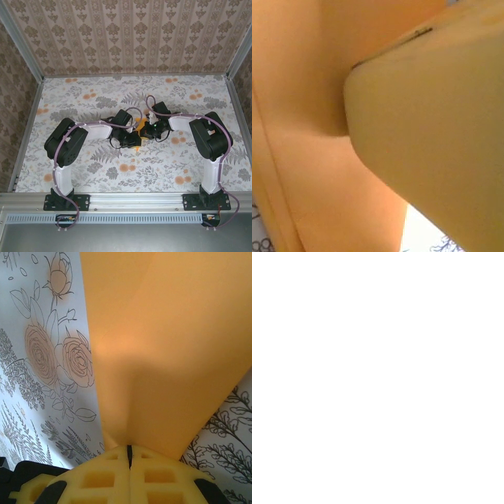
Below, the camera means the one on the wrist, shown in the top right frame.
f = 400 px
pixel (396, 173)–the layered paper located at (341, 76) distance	1.9 centimeters
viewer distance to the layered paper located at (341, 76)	6.8 centimeters
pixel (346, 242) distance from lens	7.6 centimeters
